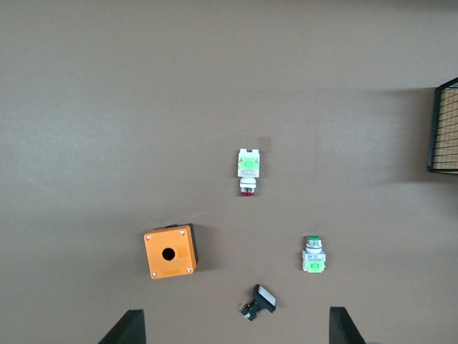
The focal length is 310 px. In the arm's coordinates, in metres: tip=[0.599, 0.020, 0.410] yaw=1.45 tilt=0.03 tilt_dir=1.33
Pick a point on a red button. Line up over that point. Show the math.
Red button: pixel (249, 169)
Spot straight below the gripper: (247, 210)
Offset right in the image: about 0.006 m
Offset up in the image: about 0.074 m
Image right, in the arm's axes = (cos(yaw), sin(yaw)) = (cos(1.45), sin(1.45)) = (0.121, 0.993)
Image up, in the arm's axes = (-sin(yaw), cos(yaw)) = (-0.993, 0.121)
Move = offset right * image right + offset up * image up = 0.006 * (0.121, 0.993) + 0.074 * (-0.993, 0.121) = (-0.073, 0.015) m
Goal = tip + move = (0.599, 0.020) + (-0.073, 0.015) = (0.526, 0.035) m
Distance to move = sqrt((-0.073)^2 + 0.015^2) = 0.075 m
Lined up already (within 0.02 m)? 0.075 >= 0.02, so no
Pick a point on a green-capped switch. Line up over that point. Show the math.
Green-capped switch: pixel (313, 254)
Spot straight below the gripper: (247, 210)
Offset right in the image: about 0.117 m
Offset up in the image: about -0.081 m
Image right, in the arm's axes = (cos(yaw), sin(yaw)) = (cos(1.45), sin(1.45)) = (0.121, 0.993)
Image up, in the arm's axes = (-sin(yaw), cos(yaw)) = (-0.993, 0.121)
Move = offset right * image right + offset up * image up = 0.117 * (0.121, 0.993) + (-0.081) * (-0.993, 0.121) = (0.095, 0.106) m
Goal = tip + move = (0.599, 0.020) + (0.095, 0.106) = (0.694, 0.126) m
Distance to move = sqrt(0.095^2 + 0.106^2) = 0.142 m
Lined up already (within 0.02 m)? 0.142 >= 0.02, so no
